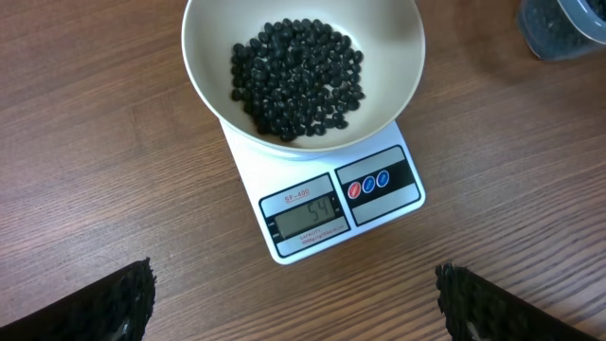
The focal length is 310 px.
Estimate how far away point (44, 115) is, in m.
0.290
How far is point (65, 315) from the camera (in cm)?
6.2
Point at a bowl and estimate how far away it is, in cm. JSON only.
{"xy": [382, 24], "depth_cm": 25.2}
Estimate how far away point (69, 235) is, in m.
0.272
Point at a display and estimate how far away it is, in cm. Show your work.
Position in the image: (312, 213)
Endpoints: (278, 228), (332, 205)
Apparent size = √((332 - 278)² + (228 - 205)²) = 59 px
Physical size ≈ 5.1 cm
Distance = focal length · physical size / apparent size = 310 · 5.1 / 59 = 26.8 cm
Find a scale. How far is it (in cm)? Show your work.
Position in the image: (323, 198)
Endpoints: (248, 196), (402, 137)
Apparent size = √((402 - 248)² + (196 - 137)²) = 165 px
Physical size ≈ 15.1 cm
Distance = focal length · physical size / apparent size = 310 · 15.1 / 165 = 28.4 cm
